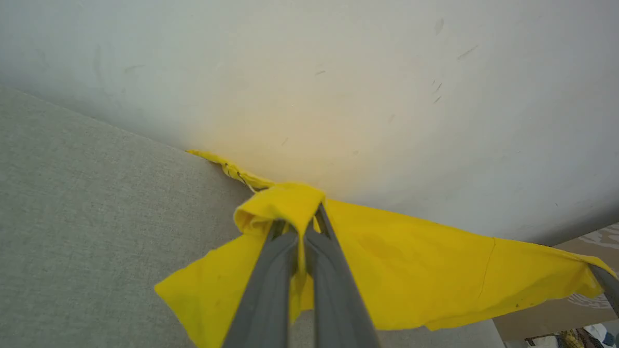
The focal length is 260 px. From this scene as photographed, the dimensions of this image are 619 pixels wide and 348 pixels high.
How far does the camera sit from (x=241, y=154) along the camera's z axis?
0.451 meters

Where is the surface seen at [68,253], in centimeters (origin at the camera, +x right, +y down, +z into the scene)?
(-16.7, 5.5, 17.3)

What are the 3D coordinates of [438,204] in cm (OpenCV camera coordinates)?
(31.5, 7.4, 62.8)

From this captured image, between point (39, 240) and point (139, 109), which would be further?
point (139, 109)

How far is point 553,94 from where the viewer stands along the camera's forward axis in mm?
399

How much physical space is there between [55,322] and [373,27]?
1.269 feet

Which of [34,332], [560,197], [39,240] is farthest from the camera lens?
[560,197]

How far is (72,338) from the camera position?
0.488 feet

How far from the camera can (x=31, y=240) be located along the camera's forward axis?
164 millimetres

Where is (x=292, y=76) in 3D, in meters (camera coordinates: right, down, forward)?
(-0.024, -0.134, 0.346)

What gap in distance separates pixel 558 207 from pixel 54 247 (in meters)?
1.014

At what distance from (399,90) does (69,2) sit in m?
0.422

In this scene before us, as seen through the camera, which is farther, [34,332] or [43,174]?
[43,174]

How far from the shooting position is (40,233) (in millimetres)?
170

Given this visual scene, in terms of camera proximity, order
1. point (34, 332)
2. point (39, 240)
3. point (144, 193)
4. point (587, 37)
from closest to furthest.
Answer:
point (34, 332) < point (39, 240) < point (144, 193) < point (587, 37)

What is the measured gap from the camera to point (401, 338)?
31.7 centimetres

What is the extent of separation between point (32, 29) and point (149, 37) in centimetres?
13.9

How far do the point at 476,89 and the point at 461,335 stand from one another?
389 millimetres

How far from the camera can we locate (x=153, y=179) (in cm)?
24.8

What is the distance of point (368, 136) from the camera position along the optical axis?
1.443ft

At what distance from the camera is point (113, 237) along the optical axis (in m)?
0.196

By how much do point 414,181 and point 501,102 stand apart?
0.213 meters

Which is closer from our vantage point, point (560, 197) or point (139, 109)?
point (139, 109)
